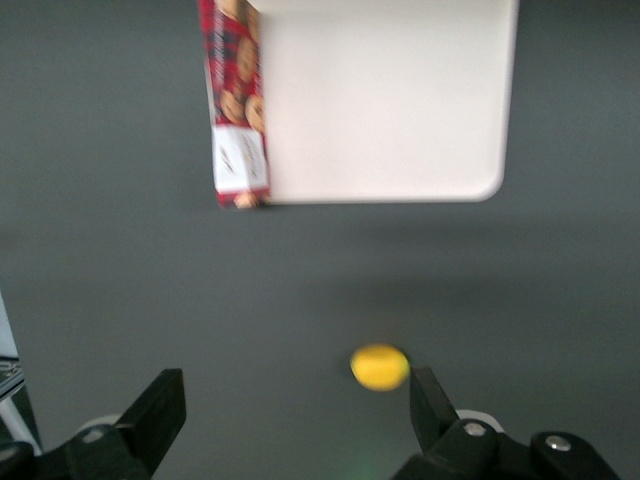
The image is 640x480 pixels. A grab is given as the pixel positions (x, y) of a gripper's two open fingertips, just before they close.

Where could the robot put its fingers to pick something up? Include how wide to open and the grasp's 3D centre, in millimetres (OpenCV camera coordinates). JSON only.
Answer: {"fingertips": [[346, 366], [405, 370]], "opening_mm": 89, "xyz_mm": [81, 188, 591]}

